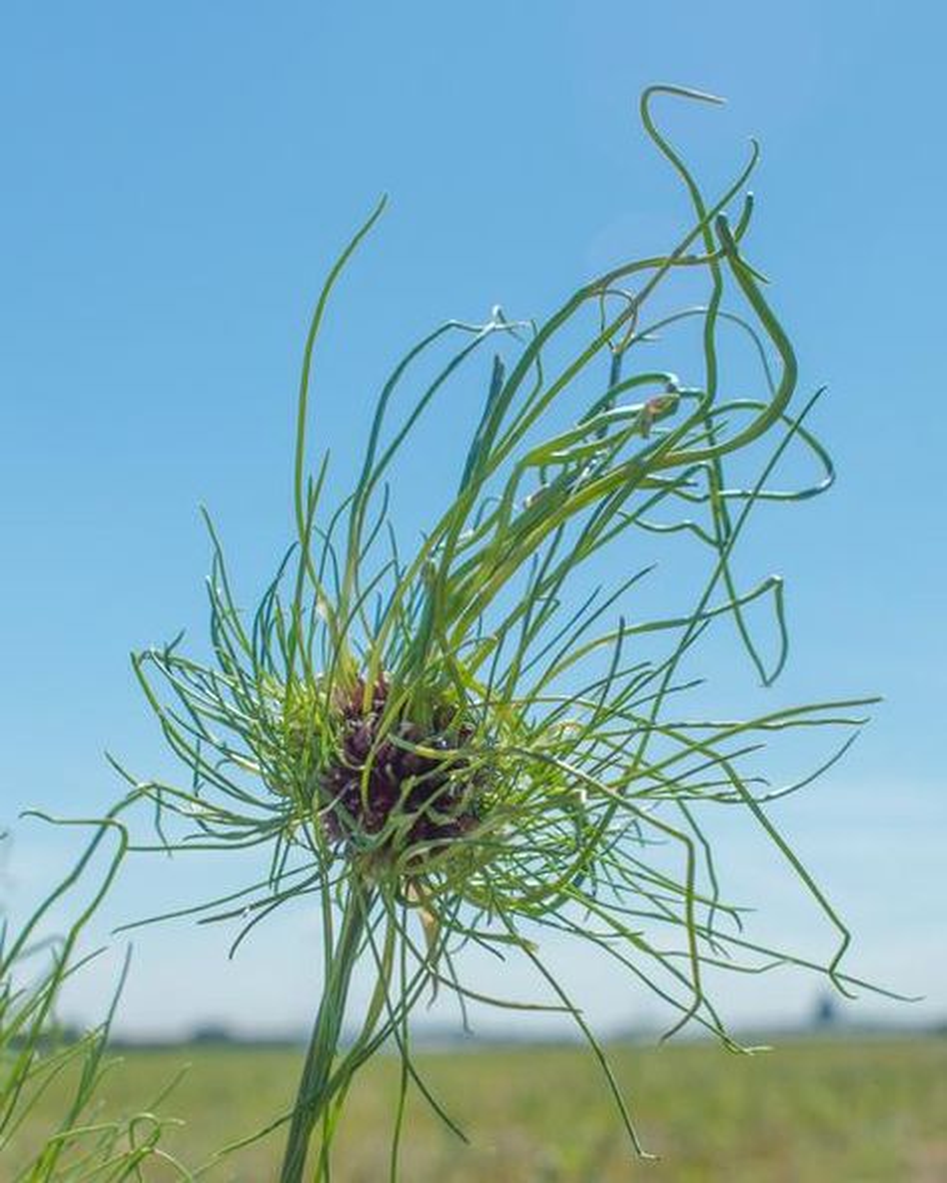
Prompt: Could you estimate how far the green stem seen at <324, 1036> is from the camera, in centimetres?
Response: Approx. 30.2 centimetres

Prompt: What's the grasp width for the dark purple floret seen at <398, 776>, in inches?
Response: Approx. 0.8 inches

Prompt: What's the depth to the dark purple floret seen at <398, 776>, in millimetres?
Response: Approx. 322 millimetres

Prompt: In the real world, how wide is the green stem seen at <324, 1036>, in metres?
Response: Approx. 0.003 metres

